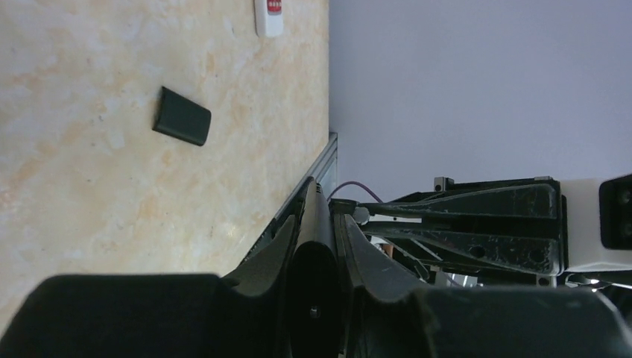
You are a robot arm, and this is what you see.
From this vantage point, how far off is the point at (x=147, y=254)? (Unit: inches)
Roughly 11.5in from the viewpoint.
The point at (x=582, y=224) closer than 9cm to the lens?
no
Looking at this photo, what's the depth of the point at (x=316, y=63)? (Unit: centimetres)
About 64.9cm from the camera.
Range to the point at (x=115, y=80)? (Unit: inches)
I'd say 9.3in.
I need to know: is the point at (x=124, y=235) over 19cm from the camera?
yes
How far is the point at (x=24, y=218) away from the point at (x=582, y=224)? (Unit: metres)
Approximately 0.343m.
